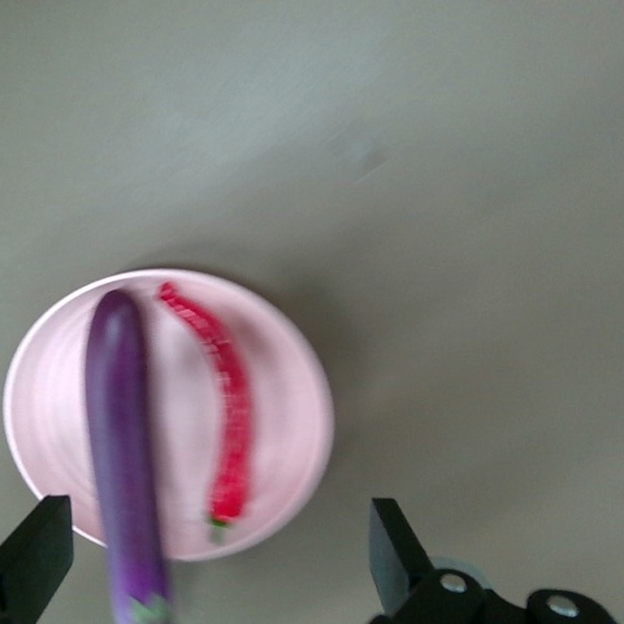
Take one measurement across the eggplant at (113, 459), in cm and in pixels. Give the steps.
Real span ~ 3.4 cm
Endpoints: (91, 462), (151, 456)
Span in pixels = sqrt((151 - 91)**2 + (462 - 456)**2) = 60 px
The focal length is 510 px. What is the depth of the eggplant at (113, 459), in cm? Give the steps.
Depth = focal length * real span / span in pixels = 510 * 3.4 / 60 = 28.9 cm
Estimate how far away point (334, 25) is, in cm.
26.7
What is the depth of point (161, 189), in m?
0.290
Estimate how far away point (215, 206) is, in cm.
29.3
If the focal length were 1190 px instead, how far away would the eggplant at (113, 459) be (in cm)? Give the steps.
Depth = focal length * real span / span in pixels = 1190 * 3.4 / 60 = 67.4 cm
